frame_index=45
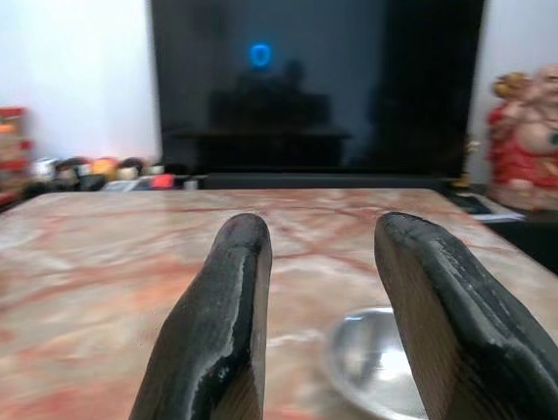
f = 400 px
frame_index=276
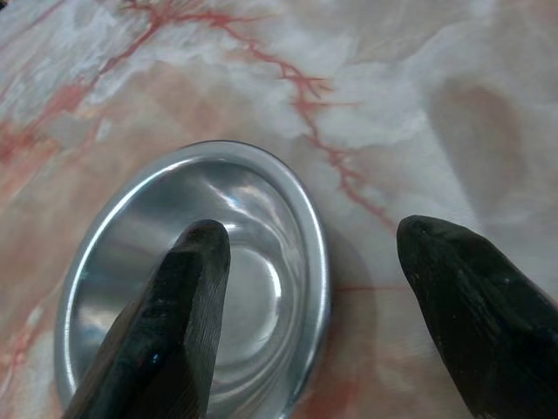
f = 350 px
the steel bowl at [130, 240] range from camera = 17 cm
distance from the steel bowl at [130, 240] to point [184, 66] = 16 cm
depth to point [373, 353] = 13 cm
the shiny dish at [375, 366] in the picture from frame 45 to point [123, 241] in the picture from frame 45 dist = 44 cm
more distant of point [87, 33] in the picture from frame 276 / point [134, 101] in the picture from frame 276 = Point [87, 33] in the picture from frame 276
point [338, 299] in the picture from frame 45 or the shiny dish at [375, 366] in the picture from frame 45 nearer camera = The shiny dish at [375, 366] in the picture from frame 45
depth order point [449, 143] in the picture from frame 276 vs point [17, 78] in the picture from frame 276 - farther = Point [17, 78] in the picture from frame 276
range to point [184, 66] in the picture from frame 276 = 27 cm
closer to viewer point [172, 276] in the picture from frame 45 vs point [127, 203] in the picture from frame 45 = Point [172, 276] in the picture from frame 45
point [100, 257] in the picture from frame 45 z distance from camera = 57 cm
